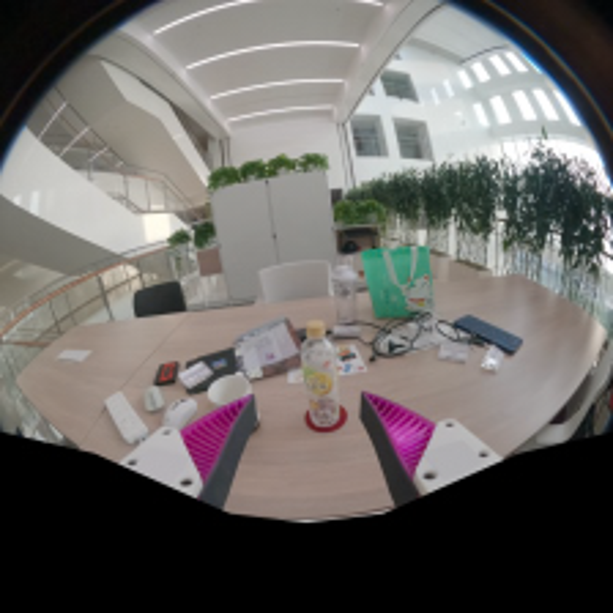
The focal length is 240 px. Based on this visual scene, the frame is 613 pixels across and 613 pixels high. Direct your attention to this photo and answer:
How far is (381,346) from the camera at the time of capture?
27.03 inches

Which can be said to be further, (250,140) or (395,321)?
(250,140)

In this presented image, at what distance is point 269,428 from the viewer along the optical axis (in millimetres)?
453

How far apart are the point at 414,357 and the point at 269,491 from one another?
1.662 feet

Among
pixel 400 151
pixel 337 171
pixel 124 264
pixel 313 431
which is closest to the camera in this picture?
pixel 313 431

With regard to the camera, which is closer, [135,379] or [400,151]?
[135,379]

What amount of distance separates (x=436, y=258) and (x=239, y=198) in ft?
9.72

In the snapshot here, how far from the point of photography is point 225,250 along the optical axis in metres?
3.05

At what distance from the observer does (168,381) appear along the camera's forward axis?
61.1cm

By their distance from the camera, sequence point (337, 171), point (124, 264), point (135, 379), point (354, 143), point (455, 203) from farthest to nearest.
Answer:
point (337, 171) → point (354, 143) → point (124, 264) → point (455, 203) → point (135, 379)

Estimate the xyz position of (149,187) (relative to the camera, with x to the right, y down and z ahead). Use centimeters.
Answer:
(-364.7, -273.2, 411.8)

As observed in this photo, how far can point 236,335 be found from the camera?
34.78 inches

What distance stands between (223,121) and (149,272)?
5.80 m

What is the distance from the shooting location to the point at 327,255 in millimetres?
3139

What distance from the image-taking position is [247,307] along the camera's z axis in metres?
1.16

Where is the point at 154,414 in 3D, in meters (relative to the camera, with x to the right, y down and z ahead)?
(-0.400, 0.288, 0.485)

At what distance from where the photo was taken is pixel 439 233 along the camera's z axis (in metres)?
3.42

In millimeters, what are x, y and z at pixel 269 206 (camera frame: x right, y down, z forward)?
(-478, -1277, 2894)

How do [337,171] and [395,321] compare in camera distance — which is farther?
[337,171]

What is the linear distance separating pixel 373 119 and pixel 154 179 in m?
6.69

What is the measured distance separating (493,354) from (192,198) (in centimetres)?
763.2

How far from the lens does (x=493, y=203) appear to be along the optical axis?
6.541 feet

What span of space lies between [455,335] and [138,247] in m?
5.04
